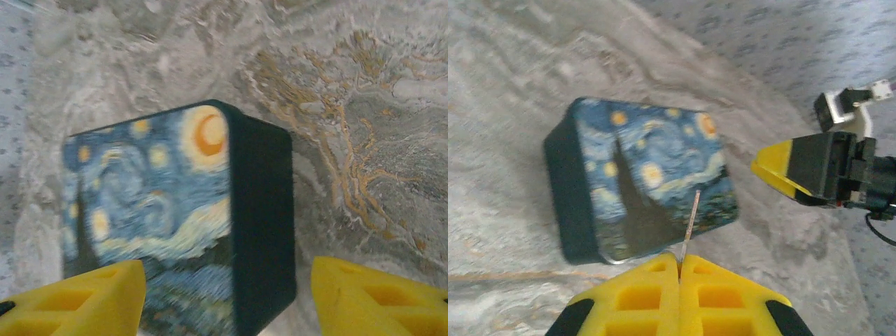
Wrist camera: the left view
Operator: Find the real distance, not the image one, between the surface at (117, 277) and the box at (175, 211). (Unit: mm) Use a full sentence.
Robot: The real-world distance between the surface at (117, 277) and the box at (175, 211) is approximately 69 mm.
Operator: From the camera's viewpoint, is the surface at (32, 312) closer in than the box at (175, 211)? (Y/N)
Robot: Y.
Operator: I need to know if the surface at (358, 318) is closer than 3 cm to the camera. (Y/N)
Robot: N.
